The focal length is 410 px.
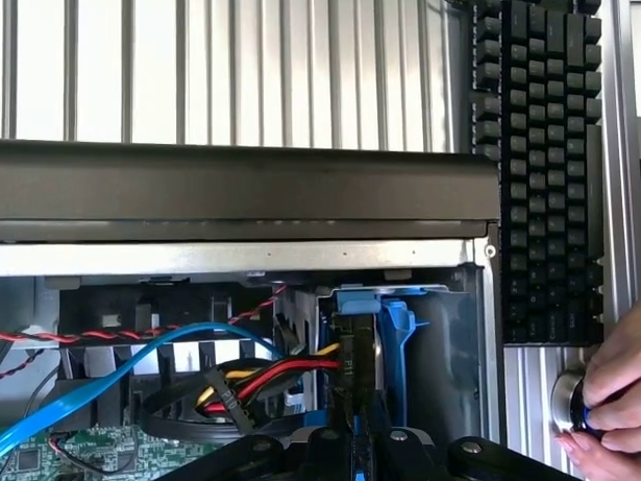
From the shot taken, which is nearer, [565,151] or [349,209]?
[349,209]

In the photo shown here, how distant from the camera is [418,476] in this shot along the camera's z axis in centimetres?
8.3

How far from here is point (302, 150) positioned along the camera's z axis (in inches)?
6.36

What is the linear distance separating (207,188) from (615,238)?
1.303ft

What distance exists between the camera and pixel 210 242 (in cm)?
14.8

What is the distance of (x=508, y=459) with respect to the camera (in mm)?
95

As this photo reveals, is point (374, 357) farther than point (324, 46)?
No

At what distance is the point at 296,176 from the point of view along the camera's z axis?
154 mm

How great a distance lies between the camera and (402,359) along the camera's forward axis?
196 mm

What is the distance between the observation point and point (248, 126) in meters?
0.326

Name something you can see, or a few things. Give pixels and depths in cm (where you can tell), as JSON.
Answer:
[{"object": "blue cable", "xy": [104, 384]}, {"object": "disk", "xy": [379, 353], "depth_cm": 17.4}, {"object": "black keyboard", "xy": [541, 170], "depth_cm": 33.8}]

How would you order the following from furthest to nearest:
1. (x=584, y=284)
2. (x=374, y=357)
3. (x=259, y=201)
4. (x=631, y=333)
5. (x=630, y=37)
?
1. (x=630, y=37)
2. (x=584, y=284)
3. (x=631, y=333)
4. (x=374, y=357)
5. (x=259, y=201)

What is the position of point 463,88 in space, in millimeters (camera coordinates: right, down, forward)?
(125, -133, 358)

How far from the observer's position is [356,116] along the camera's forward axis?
13.54 inches

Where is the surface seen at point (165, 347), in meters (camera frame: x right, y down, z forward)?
(-0.079, 0.055, 0.207)

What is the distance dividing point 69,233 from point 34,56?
244mm

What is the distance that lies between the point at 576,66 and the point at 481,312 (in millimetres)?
293

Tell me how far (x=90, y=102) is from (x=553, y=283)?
390 millimetres
